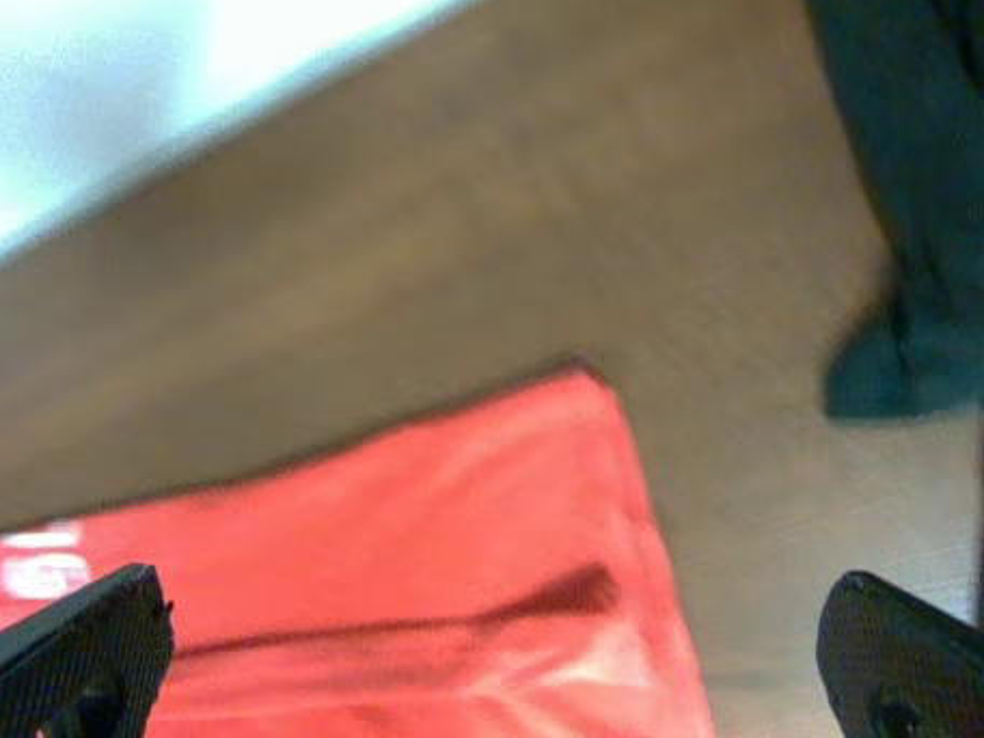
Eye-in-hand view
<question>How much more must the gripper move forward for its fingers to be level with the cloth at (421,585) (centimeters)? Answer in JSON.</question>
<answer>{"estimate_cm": 22.8}</answer>
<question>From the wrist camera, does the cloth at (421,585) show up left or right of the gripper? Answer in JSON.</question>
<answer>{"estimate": "left"}</answer>
